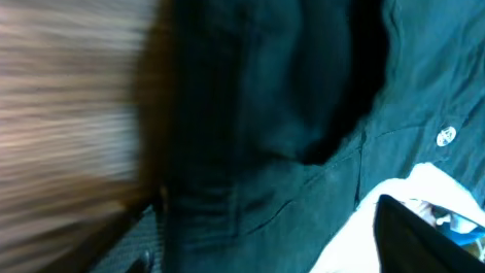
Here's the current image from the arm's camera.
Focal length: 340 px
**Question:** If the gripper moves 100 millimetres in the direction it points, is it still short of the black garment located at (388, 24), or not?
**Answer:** no

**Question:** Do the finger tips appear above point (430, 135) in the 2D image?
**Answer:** No.

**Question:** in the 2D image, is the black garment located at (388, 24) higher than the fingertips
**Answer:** Yes.

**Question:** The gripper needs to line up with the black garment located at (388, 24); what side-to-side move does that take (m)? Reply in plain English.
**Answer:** Measured left/right from the fingertips, the black garment located at (388, 24) sits 0.050 metres right.

